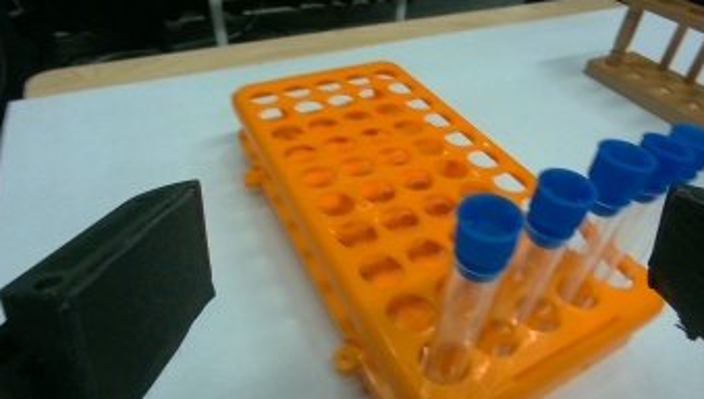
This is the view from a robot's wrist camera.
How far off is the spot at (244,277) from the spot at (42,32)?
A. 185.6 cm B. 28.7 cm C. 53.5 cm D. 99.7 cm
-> A
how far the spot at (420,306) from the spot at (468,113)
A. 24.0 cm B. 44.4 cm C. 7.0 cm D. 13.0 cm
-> A
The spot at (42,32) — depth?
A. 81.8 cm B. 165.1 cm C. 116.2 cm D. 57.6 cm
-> B
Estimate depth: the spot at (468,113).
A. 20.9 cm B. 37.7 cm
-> B
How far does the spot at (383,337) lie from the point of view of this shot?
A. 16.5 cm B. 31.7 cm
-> A
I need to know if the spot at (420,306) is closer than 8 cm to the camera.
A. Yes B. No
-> B
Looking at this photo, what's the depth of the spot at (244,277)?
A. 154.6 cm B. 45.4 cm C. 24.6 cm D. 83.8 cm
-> C
